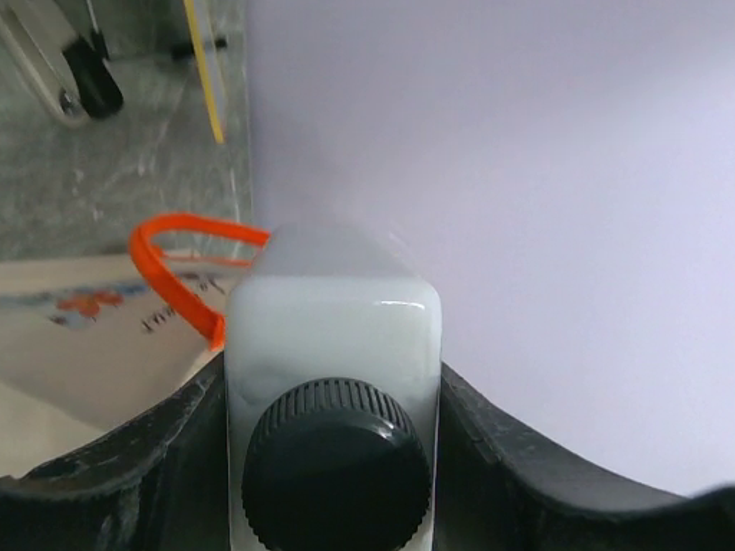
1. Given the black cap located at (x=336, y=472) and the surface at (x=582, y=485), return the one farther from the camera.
The black cap located at (x=336, y=472) is the more distant one.
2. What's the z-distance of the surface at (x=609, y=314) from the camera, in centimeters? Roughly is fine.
Looks like 67 centimeters.
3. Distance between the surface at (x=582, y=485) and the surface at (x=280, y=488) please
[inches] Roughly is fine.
2 inches
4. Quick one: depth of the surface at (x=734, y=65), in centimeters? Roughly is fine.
Approximately 57 centimeters.
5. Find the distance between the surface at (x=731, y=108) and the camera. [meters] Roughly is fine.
The camera is 0.57 meters from the surface at (x=731, y=108).
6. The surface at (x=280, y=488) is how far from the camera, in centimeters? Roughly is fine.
Looks like 10 centimeters.
